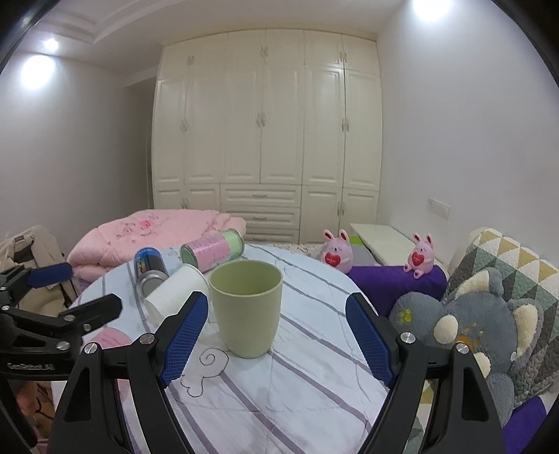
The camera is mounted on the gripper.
<question>Would the surface at (251, 93) be farther from the viewpoint than the surface at (182, 387)? Write 1 for yes and 0 for no.</question>
<answer>1</answer>
<question>Is the surface at (267, 71) less than 120 cm away from where the picture was taken? Write 1 for yes and 0 for no.</question>
<answer>0</answer>
<question>please estimate depth for the surface at (415, 288)
(Unit: cm)</question>
<answer>65</answer>
<question>Please tell me the depth of the surface at (266, 134) as seen from the camera. (Unit: cm)</question>
<answer>184</answer>
<question>Estimate the distance from the camera to the surface at (405, 186). (Unit: cm)</question>
<answer>142</answer>
<question>does the surface at (217, 90) exceed 280 cm in distance from the camera
Write 1 for yes and 0 for no.</question>
<answer>0</answer>
